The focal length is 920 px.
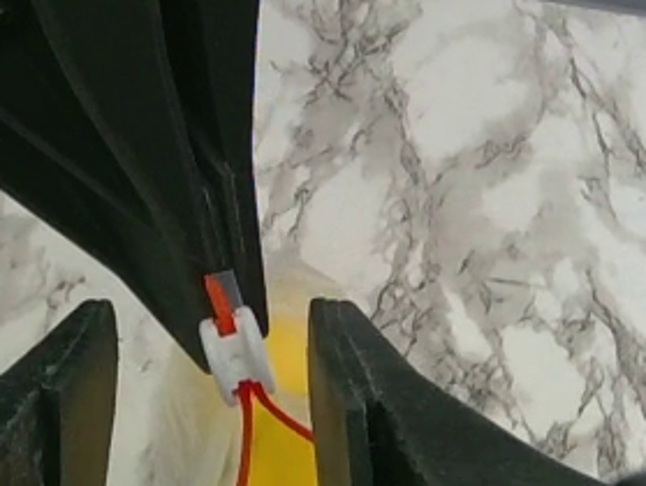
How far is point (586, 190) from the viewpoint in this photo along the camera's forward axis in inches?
20.89

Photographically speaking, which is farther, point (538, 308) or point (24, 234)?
point (538, 308)

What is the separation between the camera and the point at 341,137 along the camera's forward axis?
0.517 m

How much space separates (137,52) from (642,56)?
518mm

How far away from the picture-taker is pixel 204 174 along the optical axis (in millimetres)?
164

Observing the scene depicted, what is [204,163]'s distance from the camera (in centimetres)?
16.3

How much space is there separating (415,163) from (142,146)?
1.240 feet

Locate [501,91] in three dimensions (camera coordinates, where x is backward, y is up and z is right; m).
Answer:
(-0.556, 0.092, 0.107)

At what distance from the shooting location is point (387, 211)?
49.8 cm

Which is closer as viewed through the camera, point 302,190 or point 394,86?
point 302,190

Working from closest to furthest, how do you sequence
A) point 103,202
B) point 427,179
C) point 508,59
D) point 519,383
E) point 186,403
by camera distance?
point 103,202, point 186,403, point 519,383, point 427,179, point 508,59

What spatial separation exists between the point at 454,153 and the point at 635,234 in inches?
4.30

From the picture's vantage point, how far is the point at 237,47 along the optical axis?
15.5 centimetres

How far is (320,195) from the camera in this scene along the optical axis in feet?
1.624

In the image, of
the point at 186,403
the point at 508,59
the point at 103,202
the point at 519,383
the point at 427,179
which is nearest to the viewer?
the point at 103,202

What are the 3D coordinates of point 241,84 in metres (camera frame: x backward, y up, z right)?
(-0.160, 0.028, -0.014)

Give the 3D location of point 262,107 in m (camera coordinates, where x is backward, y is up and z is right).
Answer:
(-0.518, 0.077, -0.035)

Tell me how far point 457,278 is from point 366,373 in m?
0.383

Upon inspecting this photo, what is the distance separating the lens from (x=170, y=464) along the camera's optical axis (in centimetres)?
41.0

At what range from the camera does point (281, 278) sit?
46.6 centimetres

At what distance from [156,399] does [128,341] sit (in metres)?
0.032

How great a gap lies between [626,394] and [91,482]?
0.397 m

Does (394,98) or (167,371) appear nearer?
(167,371)
